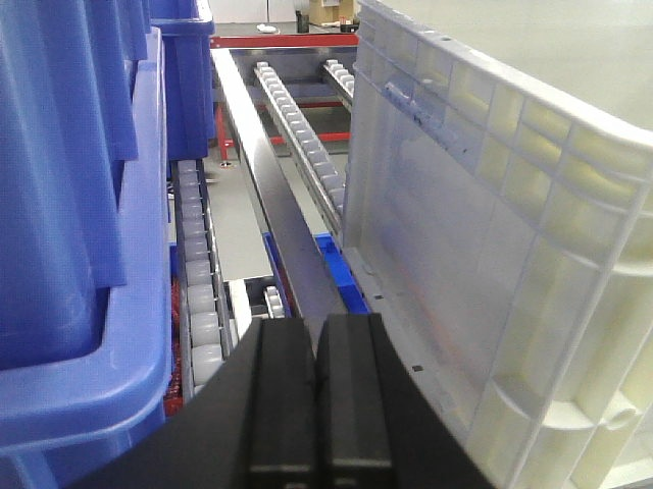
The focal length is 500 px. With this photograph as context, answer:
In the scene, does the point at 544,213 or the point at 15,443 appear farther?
the point at 544,213

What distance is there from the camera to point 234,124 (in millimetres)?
578

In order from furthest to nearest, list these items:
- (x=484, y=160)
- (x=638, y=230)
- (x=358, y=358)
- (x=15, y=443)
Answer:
(x=484, y=160) > (x=638, y=230) > (x=15, y=443) > (x=358, y=358)

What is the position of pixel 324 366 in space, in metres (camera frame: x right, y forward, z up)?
(0.002, 0.095, -0.027)

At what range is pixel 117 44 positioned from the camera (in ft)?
0.69

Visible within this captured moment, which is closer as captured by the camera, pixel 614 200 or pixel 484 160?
pixel 614 200

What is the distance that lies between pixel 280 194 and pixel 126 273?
1.042 feet

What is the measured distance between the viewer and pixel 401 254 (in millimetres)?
351

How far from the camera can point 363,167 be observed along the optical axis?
39.1 centimetres

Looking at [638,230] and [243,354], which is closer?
[243,354]

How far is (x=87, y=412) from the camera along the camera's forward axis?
12.3 centimetres

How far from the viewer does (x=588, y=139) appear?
0.17 meters

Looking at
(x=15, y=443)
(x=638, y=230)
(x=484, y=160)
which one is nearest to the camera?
(x=15, y=443)

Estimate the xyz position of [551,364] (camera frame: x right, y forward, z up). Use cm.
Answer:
(9.7, 20.7, -5.8)

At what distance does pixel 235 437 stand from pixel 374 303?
1.066 ft

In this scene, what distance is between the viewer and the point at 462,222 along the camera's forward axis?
0.26 m

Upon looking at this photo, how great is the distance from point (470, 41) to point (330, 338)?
0.33 m

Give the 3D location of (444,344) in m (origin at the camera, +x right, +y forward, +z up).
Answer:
(0.076, 0.297, -0.072)

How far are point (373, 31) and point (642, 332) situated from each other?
232 mm

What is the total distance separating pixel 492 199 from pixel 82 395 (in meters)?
0.18

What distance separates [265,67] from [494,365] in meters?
0.73

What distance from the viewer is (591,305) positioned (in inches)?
7.15

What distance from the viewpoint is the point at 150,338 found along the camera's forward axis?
13.3 centimetres
